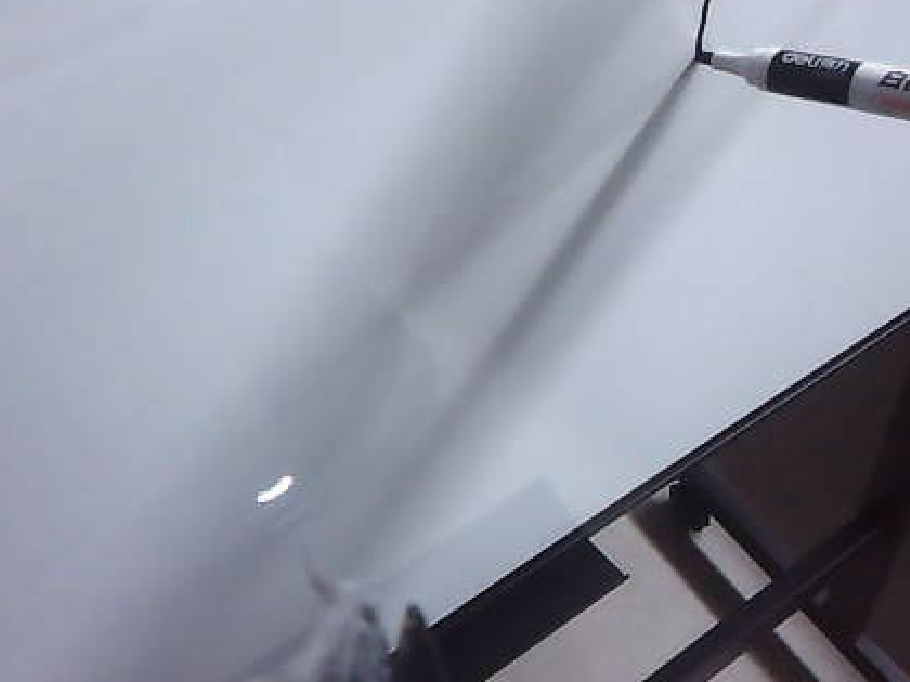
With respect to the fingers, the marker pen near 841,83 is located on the right.
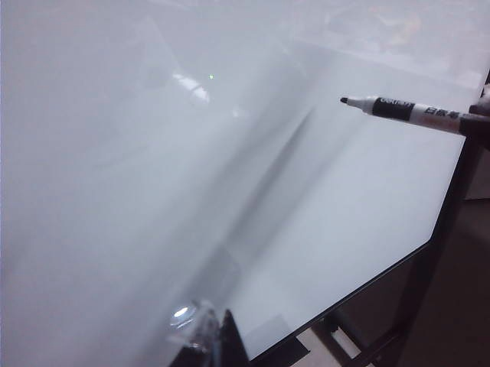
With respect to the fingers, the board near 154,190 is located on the left.
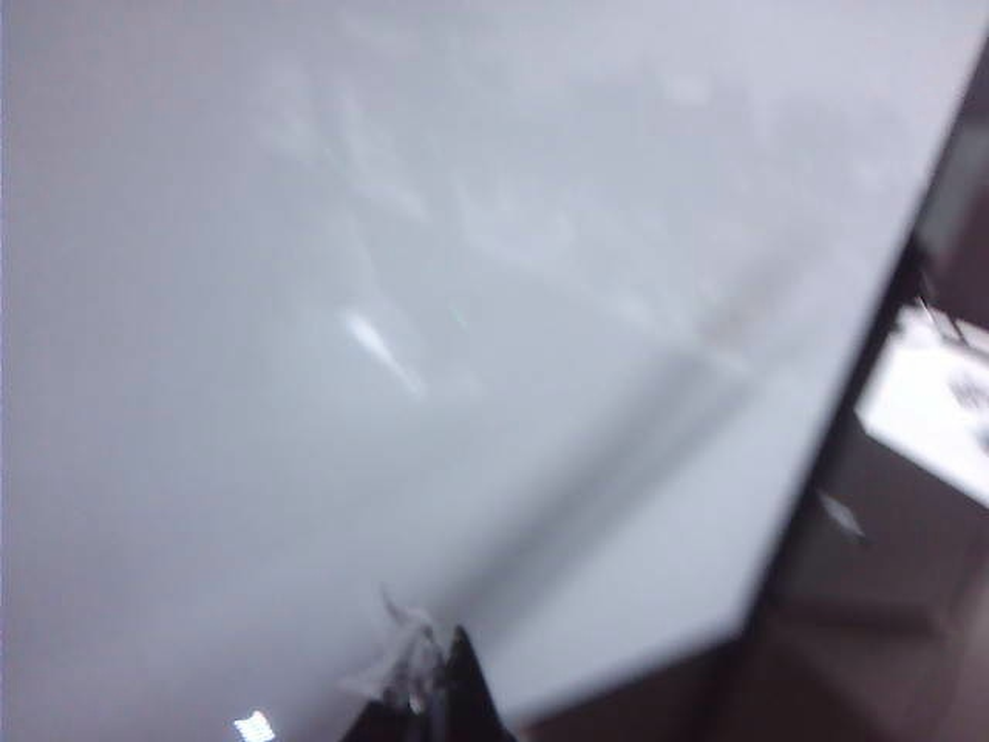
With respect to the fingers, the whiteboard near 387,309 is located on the left.
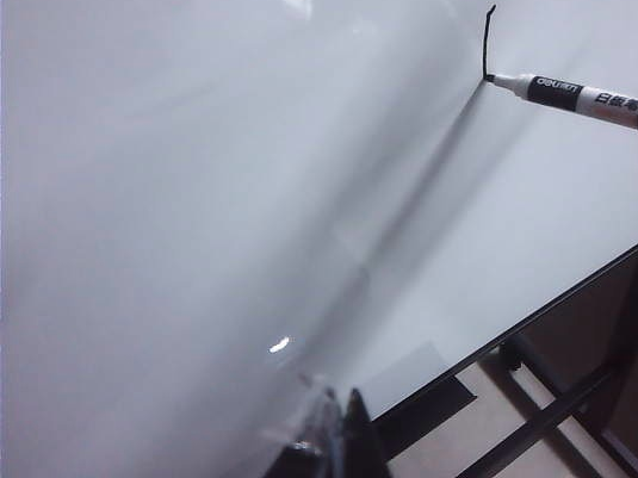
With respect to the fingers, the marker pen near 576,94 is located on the right.
